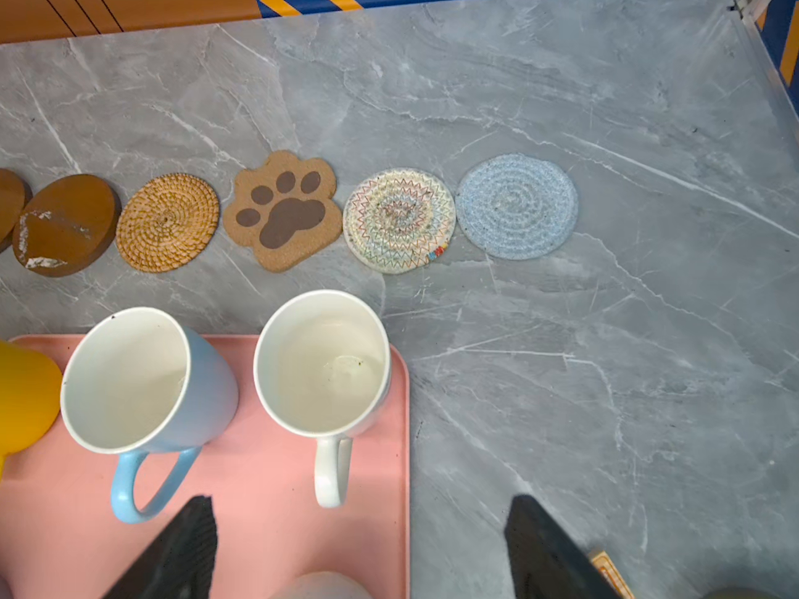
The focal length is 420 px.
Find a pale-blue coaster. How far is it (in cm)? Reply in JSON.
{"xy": [514, 197], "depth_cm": 38.3}
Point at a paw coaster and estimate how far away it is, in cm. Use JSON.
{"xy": [280, 215], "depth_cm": 40.5}
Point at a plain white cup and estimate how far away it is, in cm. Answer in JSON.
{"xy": [329, 326], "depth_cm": 28.8}
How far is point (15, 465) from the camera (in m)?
0.347
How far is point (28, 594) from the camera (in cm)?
30.9
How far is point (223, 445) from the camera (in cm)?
33.4
